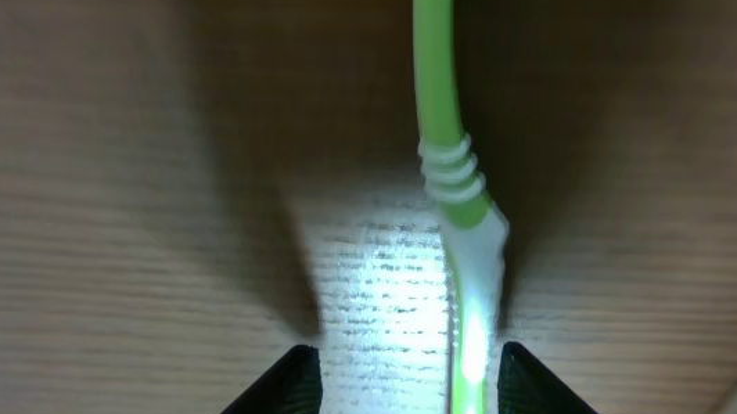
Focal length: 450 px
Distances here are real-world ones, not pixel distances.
need distance the spot at (245, 406) to the spot at (60, 378) Answer: 7.2 cm.
How far from the camera would you say the spot at (234, 291) is? Answer: 9.7 cm.
Let me know the depth of the spot at (527, 68). Answer: 7.2 cm.
Can you tell if the spot at (455, 299) is closer to the camera than the spot at (245, 406)? (Y/N) Answer: N.
Which one is less deep in the scene, the spot at (241, 356) or the spot at (707, 234)? Answer: The spot at (707, 234).
Work out how far the spot at (707, 234) is from the spot at (234, 291). Answer: 9.8 cm.
what's the real distance the spot at (455, 299) to the spot at (241, 356) Answer: 5.2 cm.
Could you estimate how far the spot at (60, 378) is from the camera? Answer: 11.2 cm.
